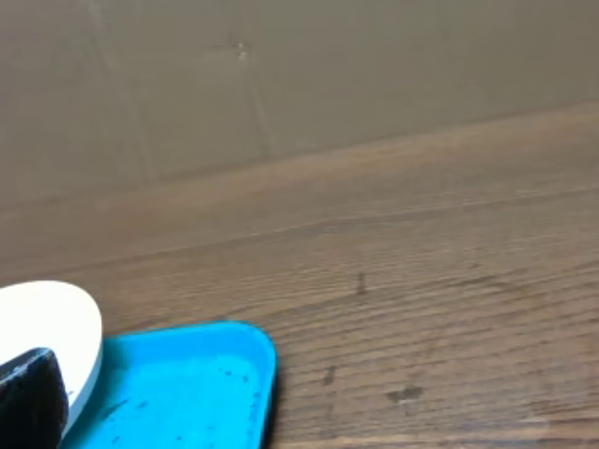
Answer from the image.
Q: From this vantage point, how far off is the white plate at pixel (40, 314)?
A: Approximately 16.5 inches
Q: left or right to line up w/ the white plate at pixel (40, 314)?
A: Left
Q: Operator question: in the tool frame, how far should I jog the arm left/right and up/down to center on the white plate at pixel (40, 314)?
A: Left: 8.6 inches and down: 7.9 inches
